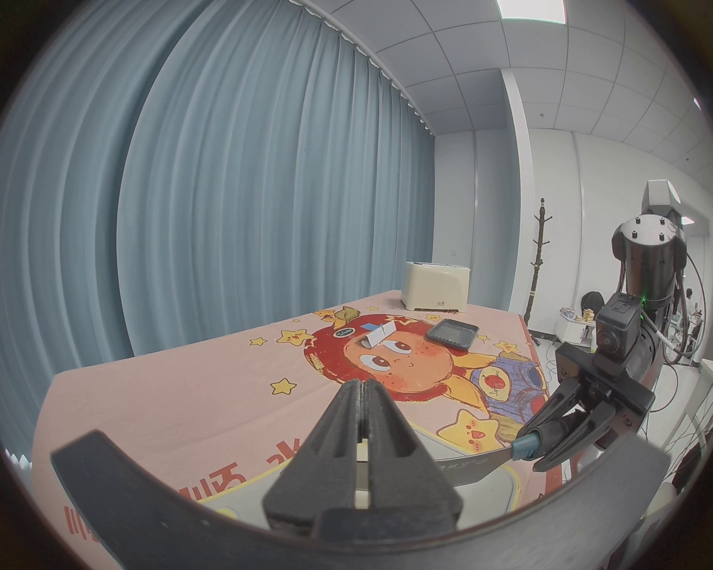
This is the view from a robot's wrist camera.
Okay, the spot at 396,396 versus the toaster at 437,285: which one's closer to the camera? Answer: The spot at 396,396.
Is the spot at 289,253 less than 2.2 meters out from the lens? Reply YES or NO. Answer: YES.
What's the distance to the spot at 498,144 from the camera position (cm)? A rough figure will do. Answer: 195 centimeters.
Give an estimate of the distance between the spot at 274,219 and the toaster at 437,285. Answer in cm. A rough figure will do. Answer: 83 centimeters.
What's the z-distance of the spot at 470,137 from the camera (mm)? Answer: 2167 millimeters.
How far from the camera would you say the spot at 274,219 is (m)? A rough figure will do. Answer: 0.92 meters.
